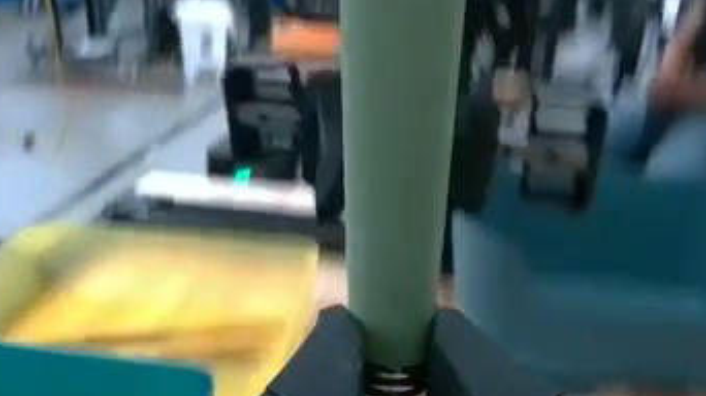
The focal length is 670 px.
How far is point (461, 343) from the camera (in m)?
0.090
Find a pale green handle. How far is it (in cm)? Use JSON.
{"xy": [407, 75], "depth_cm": 7.9}
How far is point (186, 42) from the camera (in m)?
5.341
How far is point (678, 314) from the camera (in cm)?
46.3
